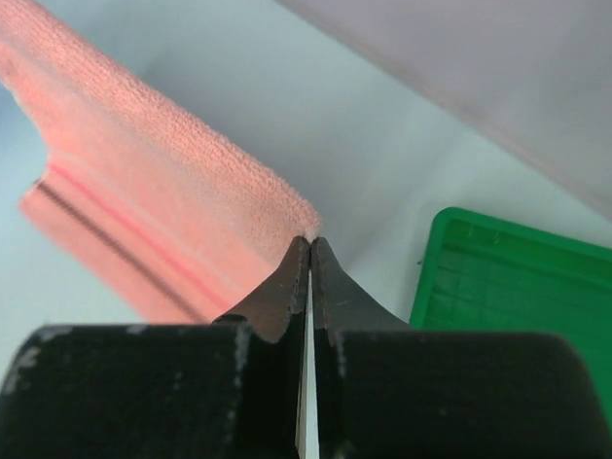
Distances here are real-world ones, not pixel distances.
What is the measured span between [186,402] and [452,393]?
2.3cm

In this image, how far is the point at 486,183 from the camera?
0.40m

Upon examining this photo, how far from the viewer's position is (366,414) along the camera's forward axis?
0.03 meters

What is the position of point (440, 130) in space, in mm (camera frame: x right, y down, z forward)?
(149, -109, 417)

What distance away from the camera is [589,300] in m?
0.37

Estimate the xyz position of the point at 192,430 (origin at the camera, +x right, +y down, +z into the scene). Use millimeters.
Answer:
(-9, 17, 31)

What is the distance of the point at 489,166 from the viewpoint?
1.323 feet

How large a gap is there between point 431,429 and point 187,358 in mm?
22

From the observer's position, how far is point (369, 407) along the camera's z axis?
0.104ft

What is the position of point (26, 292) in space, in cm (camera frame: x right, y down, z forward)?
(-30.2, 6.8, 40.7)

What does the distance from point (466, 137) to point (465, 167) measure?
1.31 inches

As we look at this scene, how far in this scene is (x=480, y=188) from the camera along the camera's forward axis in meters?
0.40

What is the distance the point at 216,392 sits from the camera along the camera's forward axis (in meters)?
0.03

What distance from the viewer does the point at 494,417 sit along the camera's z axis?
3.1 centimetres

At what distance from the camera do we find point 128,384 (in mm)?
33
